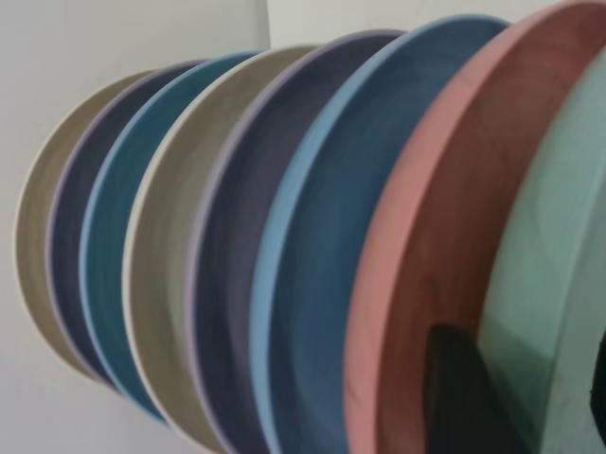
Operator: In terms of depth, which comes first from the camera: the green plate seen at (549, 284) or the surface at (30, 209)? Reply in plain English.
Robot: Should be the green plate seen at (549, 284).
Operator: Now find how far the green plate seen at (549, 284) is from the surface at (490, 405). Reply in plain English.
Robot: About 0.9 in, straight-line.
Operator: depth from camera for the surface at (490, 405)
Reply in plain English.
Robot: Somewhere near 3.7 in.
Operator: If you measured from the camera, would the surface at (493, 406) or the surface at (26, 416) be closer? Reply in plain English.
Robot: The surface at (493, 406) is closer.
